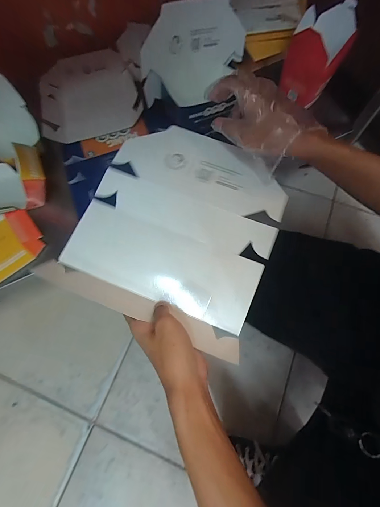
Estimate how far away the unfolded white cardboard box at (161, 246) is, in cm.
39.4
